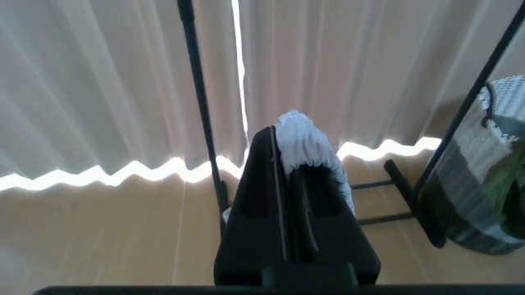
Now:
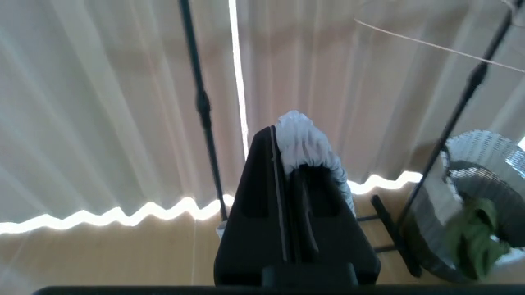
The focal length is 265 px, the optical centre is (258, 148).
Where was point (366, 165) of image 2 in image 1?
[379, 127]
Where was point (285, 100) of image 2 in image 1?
[291, 32]
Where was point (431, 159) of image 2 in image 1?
[468, 100]
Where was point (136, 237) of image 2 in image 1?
[119, 199]
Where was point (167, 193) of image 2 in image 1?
[154, 153]
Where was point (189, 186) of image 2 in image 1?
[178, 145]
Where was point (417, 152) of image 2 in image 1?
[440, 111]
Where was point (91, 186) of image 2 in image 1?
[66, 139]
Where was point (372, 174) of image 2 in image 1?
[385, 139]
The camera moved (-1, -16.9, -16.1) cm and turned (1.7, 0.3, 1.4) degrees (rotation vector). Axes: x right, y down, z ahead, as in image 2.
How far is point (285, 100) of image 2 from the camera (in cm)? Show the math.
Same point in image 1: (291, 32)
Lens distortion: small
Without the rotation = (291, 32) rotated by (-1.7, -0.3, -1.4) degrees = (286, 41)
Parallax in y = 41 − 100 = -59 px
Pixels from centre = 41 − 148 = -107 px
Depth = (focal length × move down − pixels from centre × move ahead) / parallax = (265 × (-16.9) − (-107) × (-16.1)) / (-59) = (-4478.5 − 1722.7) / (-59) = -6201.2 / (-59) = 105.1 cm
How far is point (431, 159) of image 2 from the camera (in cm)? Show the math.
Same point in image 1: (468, 100)
Lens distortion: small
Without the rotation = (468, 100) rotated by (-1.7, -0.3, -1.4) degrees = (464, 103)
Parallax in y = 103 − 159 = -56 px
Pixels from centre = 103 − 148 = -45 px
Depth = (focal length × move down − pixels from centre × move ahead) / parallax = (265 × (-16.9) − (-45) × (-16.1)) / (-56) = (-4478.5 − 724.5) / (-56) = -5203 / (-56) = 92.9 cm
